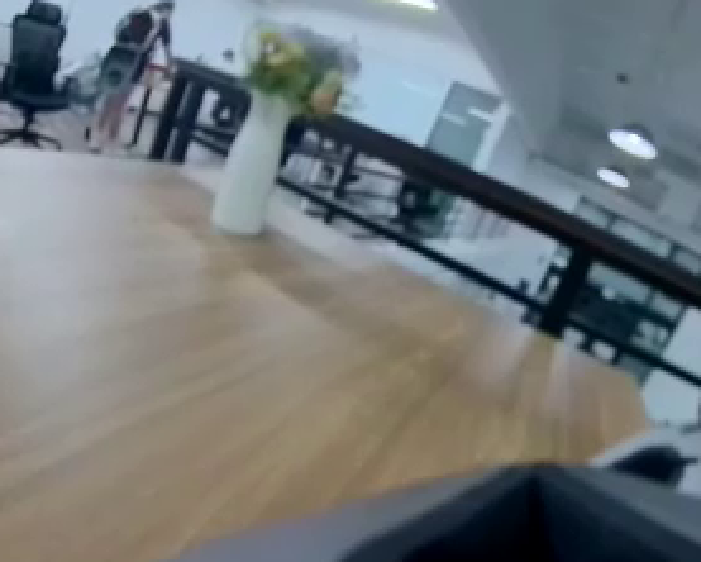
<question>Please tell me whether the surface at column 598, row 62 or the surface at column 565, row 317 is farther from the camera. Answer in JSON.</question>
<answer>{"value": "surface at column 598, row 62"}</answer>
<question>Quick one: depth of the surface at column 499, row 353, in cm? Answer in JSON.</question>
<answer>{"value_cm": 56.8}</answer>
<question>How far back from the lens is the surface at column 497, row 69, in cm? Answer in JSON.</question>
<answer>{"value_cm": 332.5}</answer>
<question>From where this photo was taken, how far away is the surface at column 423, row 383, in cm? Answer in JSON.</question>
<answer>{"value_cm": 43.0}</answer>
<question>What is the depth value of the surface at column 269, row 39, in cm? Answer in JSON.</question>
<answer>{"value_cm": 58.2}</answer>
<question>I want to know how far the surface at column 603, row 292 is from the camera. Use cm. Answer in JSON.</question>
<answer>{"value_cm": 603.8}</answer>
<question>I'm wondering how far the surface at column 497, row 69 is from the surface at column 269, row 39. Use cm. Answer in JSON.</question>
<answer>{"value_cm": 357.5}</answer>
<question>Measure the surface at column 598, row 62 to the surface at column 499, row 353, straight line. Use cm. Answer in JSON.</question>
<answer>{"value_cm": 465.6}</answer>
